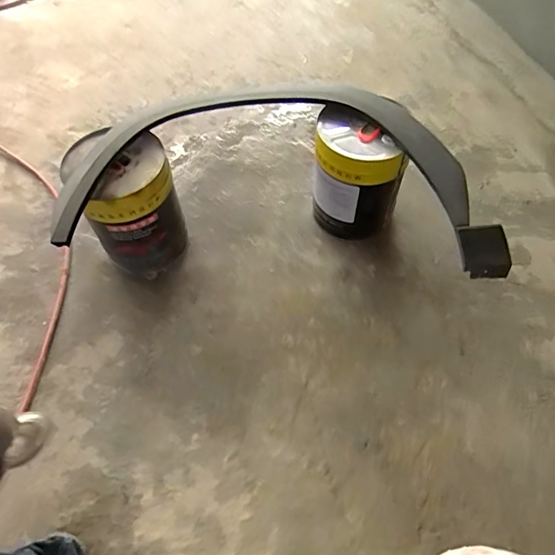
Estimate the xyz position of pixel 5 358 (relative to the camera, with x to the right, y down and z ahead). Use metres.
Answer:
(-0.733, 0.219, 1.211)

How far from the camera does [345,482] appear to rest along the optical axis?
105.7cm

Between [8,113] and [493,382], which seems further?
[8,113]

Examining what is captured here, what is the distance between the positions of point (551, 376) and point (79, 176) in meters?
1.298

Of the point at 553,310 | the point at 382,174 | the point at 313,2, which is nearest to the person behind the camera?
the point at 382,174

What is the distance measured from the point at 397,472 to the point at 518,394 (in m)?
0.381

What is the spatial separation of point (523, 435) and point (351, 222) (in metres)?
0.712

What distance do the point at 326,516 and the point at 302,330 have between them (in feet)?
1.531

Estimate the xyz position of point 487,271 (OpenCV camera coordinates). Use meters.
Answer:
(0.472, -0.014, 1.010)

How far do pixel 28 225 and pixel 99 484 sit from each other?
2.776 feet

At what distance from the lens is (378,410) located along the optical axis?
1133 millimetres

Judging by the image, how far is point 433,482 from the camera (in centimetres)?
106.2

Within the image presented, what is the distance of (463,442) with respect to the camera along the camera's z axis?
1.095m

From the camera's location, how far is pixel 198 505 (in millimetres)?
1032

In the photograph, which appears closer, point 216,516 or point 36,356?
point 216,516

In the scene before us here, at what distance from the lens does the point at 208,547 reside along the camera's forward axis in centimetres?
99.0

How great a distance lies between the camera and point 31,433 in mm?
998

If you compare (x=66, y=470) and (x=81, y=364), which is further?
(x=81, y=364)

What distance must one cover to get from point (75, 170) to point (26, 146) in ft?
2.427

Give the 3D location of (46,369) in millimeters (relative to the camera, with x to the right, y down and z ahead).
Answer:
(-614, 245, 1197)

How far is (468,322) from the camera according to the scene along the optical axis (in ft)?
4.154

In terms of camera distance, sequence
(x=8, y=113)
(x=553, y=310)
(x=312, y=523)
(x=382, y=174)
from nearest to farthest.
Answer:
1. (x=312, y=523)
2. (x=382, y=174)
3. (x=553, y=310)
4. (x=8, y=113)

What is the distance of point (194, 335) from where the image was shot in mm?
1269
